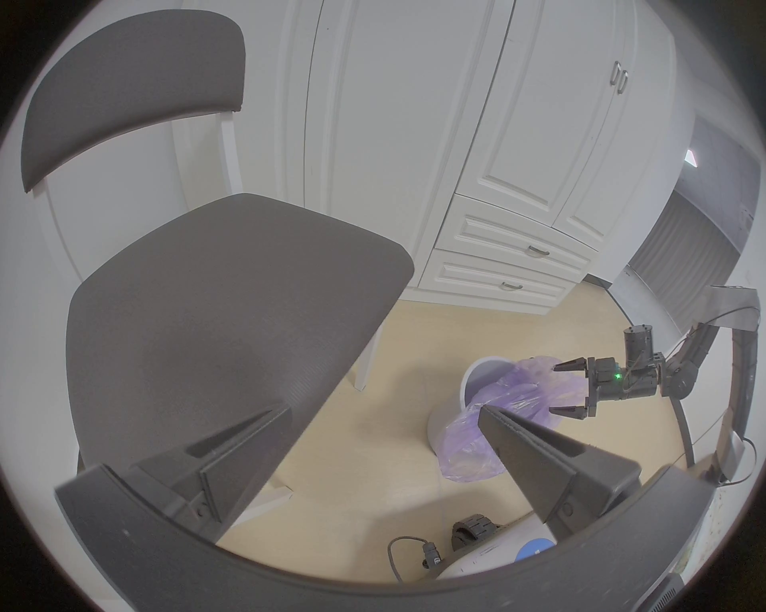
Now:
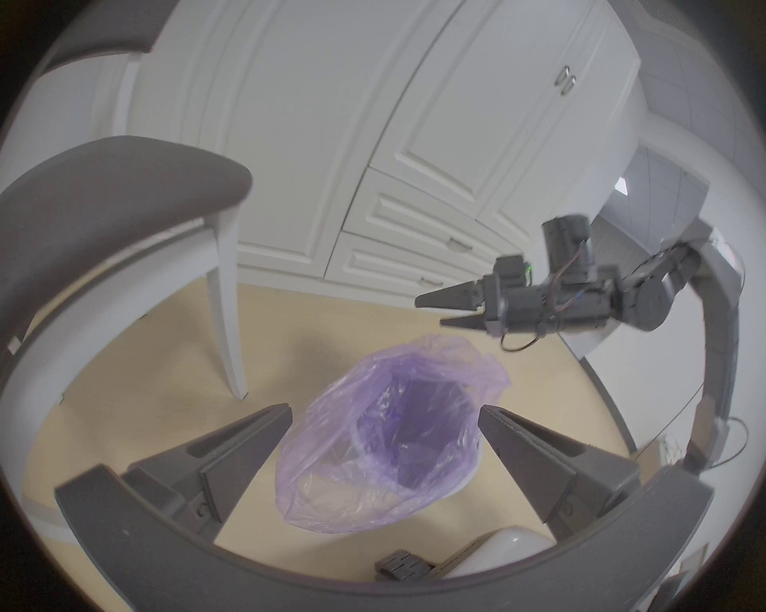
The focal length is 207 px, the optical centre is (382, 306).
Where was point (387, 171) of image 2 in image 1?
[471, 195]
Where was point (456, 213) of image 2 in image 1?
[533, 224]
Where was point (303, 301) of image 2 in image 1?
[399, 307]
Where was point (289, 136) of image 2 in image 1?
[386, 175]
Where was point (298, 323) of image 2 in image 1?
[398, 327]
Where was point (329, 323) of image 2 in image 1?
[423, 326]
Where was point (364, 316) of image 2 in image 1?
[451, 318]
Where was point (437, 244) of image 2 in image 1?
[517, 253]
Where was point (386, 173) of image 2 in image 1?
[471, 197]
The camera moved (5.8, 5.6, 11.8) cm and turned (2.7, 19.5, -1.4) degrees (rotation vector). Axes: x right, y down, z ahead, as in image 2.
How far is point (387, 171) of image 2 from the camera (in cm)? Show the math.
Same point in image 1: (471, 195)
Lens distortion: too large to triangulate
Depth ≈ 45.6 cm
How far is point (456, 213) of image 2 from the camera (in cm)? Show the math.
Same point in image 1: (533, 224)
Lens distortion: too large to triangulate
Depth ≈ 58.3 cm
